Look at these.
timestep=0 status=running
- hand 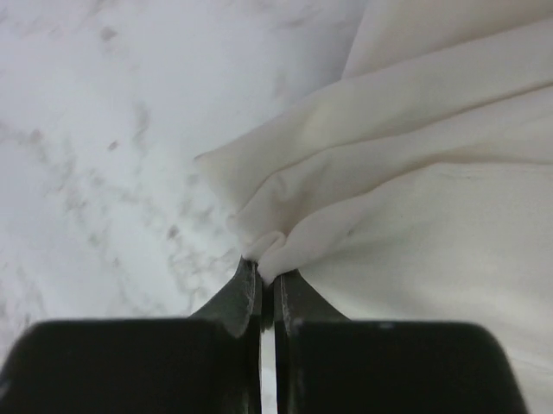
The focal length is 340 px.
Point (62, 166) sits 30 centimetres from the camera.
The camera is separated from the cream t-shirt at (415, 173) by 16 centimetres.
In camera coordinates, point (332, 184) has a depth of 17 centimetres.
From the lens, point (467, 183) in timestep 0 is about 16 centimetres away.
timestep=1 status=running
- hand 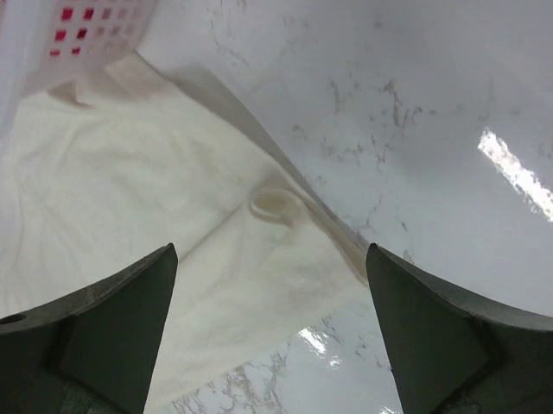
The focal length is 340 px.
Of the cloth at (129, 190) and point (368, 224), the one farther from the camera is the cloth at (129, 190).
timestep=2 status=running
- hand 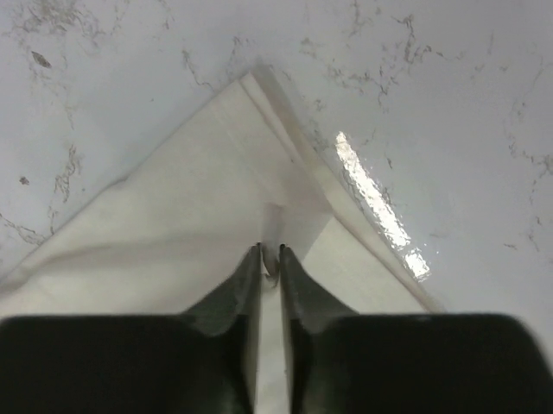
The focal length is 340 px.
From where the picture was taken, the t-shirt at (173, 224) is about 22 centimetres away.
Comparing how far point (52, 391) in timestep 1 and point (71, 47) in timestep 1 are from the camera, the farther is point (71, 47) in timestep 1.
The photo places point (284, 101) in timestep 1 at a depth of 20 centimetres.
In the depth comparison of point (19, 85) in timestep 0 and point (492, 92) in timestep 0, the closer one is point (492, 92) in timestep 0.
